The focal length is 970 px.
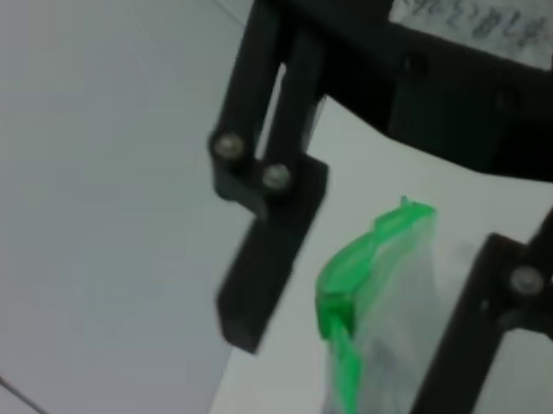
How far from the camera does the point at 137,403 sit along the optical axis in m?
0.566

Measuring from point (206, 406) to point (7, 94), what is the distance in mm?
233

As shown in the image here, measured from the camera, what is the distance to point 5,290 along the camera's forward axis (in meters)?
0.541

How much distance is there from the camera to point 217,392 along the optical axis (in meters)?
0.607

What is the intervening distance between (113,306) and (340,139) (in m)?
0.241

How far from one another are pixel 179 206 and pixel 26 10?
6.78 inches

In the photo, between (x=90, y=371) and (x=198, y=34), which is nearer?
(x=90, y=371)

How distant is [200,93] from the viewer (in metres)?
0.736

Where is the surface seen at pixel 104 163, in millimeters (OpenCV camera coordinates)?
(-114, -29, 636)

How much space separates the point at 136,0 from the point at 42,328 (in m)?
0.299

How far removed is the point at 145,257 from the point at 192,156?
103 mm

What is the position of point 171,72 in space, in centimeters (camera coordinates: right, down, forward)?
(-7.9, -10.2, 72.5)

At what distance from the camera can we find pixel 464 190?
51.9cm

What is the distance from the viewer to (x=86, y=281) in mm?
583

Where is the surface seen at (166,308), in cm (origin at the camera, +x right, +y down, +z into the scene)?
(-6.9, 6.4, 61.4)

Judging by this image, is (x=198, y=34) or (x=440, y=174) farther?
(x=198, y=34)

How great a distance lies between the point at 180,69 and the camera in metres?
0.733

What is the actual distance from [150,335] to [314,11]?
0.448 m

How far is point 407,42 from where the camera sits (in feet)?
0.552

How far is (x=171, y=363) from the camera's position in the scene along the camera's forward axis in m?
0.596
